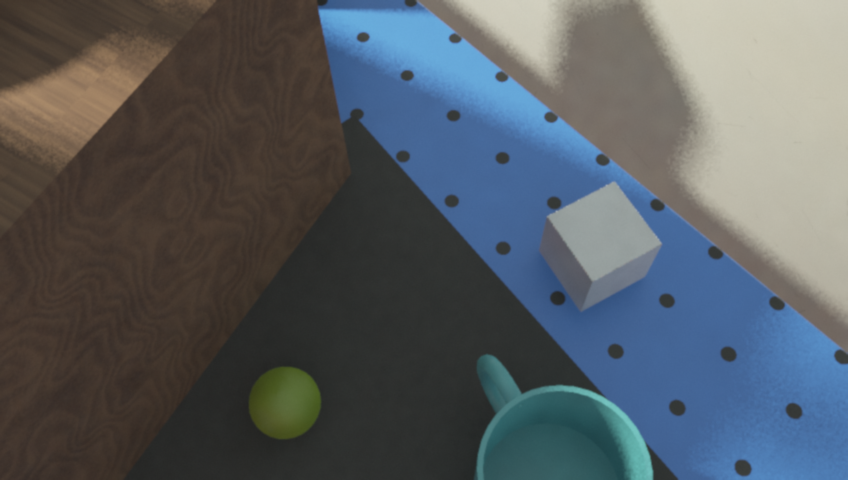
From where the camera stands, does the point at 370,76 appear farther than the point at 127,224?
Yes

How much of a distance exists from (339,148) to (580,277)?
17.9cm

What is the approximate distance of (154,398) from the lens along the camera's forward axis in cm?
50.1

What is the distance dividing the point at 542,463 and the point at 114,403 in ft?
0.81

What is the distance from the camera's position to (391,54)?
65.2 centimetres

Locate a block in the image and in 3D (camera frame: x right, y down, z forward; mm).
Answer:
[598, 246], at (107, 4, 522)

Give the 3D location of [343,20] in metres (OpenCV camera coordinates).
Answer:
(-0.063, -0.172, 0.668)

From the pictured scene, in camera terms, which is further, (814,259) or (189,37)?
(814,259)

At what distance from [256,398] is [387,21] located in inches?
12.62

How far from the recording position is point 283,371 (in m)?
0.51

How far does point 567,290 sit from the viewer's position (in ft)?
1.84

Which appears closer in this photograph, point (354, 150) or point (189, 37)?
point (189, 37)

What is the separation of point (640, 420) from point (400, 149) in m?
0.25

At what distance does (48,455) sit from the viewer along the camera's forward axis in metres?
0.43

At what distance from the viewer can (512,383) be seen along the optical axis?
1.536ft

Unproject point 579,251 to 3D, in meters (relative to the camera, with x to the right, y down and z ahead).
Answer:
(0.095, 0.007, 0.520)

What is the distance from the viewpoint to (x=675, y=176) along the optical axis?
88.2 cm

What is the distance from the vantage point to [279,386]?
0.50m
